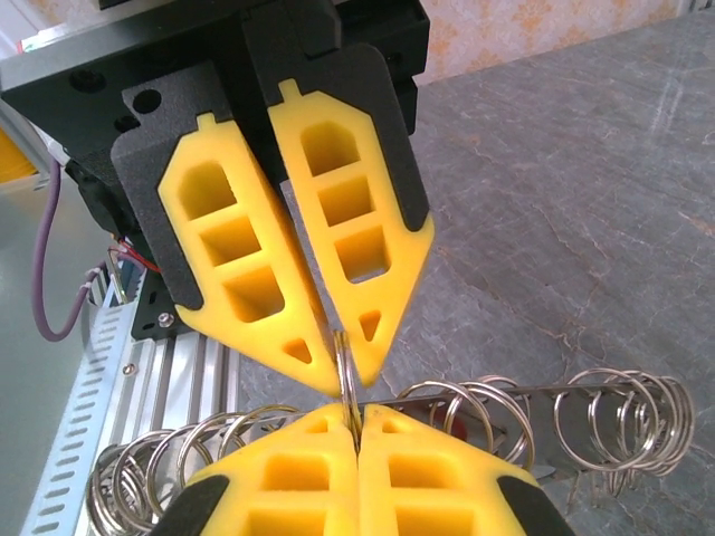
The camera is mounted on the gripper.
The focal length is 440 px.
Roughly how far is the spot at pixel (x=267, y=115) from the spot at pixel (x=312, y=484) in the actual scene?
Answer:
Roughly 9.3cm.
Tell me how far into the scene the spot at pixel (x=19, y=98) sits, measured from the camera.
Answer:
Roughly 9.1cm.
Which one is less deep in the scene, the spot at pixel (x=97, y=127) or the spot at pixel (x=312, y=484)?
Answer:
The spot at pixel (x=312, y=484).
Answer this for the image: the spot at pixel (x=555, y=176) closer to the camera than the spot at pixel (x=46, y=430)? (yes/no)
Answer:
No.
